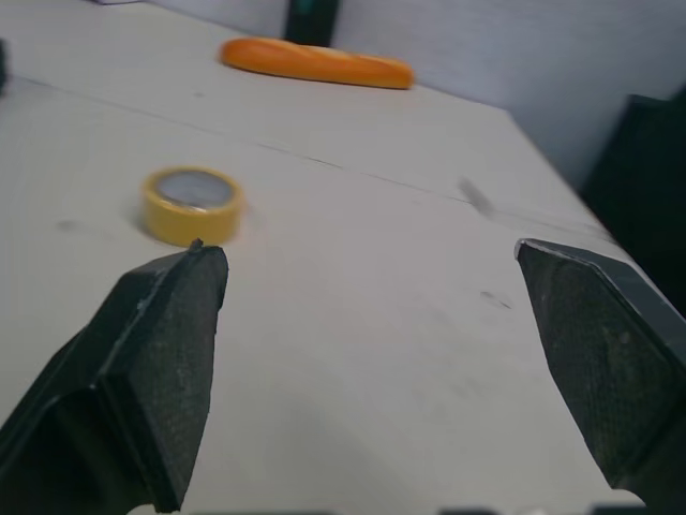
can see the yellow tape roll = True.
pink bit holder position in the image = Pink bit holder not found.
